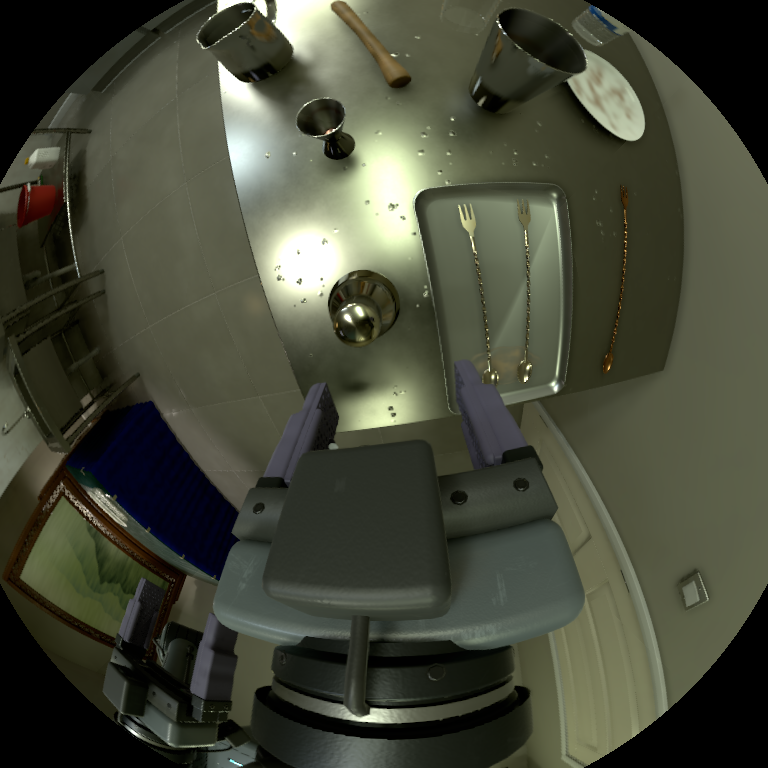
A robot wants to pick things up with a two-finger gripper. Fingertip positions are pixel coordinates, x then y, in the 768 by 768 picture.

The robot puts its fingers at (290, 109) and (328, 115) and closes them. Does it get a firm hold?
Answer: No

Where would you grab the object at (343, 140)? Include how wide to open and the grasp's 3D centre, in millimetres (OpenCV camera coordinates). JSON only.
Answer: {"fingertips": [[313, 142], [364, 129]], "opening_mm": 50, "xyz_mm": [-43, -233, 163]}

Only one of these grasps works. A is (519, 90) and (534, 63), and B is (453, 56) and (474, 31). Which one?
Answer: A

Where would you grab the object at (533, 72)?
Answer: [[474, 37], [559, 96]]

